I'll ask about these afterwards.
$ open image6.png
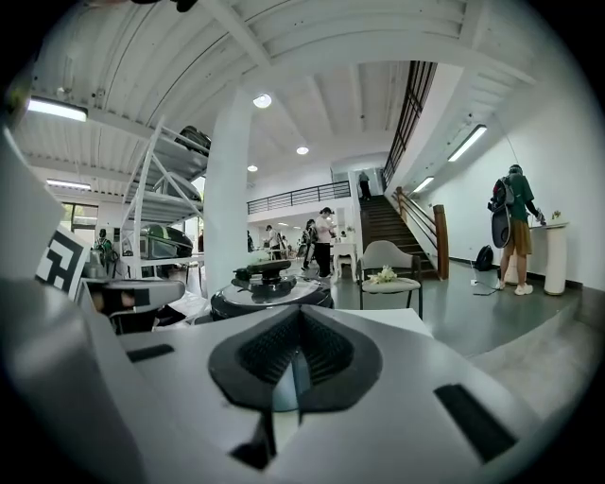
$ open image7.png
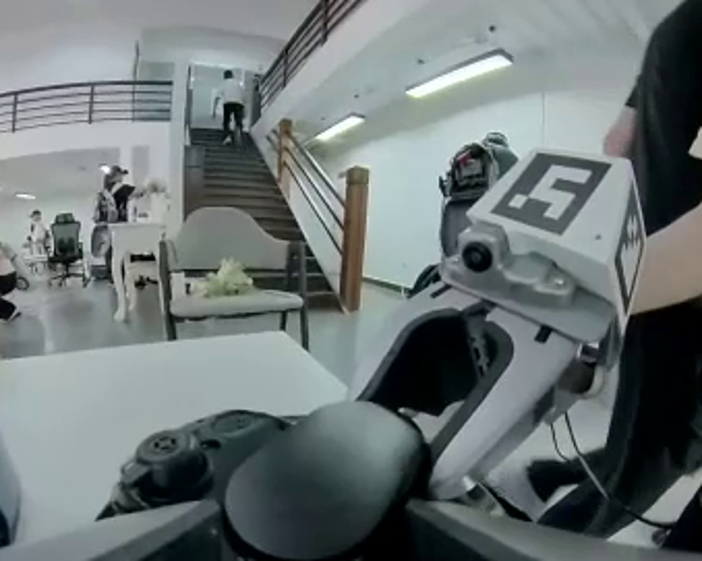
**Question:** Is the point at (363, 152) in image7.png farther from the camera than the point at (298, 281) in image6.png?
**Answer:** yes

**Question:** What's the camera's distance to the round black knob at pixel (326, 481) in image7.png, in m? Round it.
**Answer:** 0.1 meters

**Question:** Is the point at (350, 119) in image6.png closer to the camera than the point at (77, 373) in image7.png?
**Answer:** no

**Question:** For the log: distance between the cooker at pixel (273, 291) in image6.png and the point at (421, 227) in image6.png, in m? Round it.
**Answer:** 3.6 meters

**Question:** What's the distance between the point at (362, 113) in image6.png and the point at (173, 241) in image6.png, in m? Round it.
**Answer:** 6.9 meters

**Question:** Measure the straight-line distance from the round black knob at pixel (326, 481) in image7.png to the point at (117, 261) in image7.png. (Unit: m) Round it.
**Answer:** 2.7 meters

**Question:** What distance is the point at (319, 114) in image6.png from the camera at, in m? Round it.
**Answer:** 4.6 meters

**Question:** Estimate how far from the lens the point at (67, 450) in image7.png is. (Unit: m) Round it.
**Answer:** 0.2 meters

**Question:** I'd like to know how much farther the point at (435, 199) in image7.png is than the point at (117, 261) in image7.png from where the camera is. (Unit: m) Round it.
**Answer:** 1.6 meters

